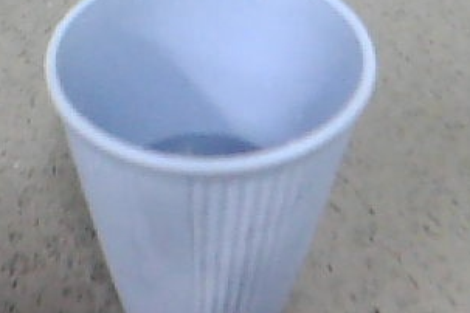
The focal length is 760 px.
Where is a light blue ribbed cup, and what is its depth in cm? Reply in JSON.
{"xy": [213, 161], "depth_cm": 16.7}
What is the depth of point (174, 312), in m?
0.224
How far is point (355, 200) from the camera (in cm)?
29.6
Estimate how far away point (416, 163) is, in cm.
30.8
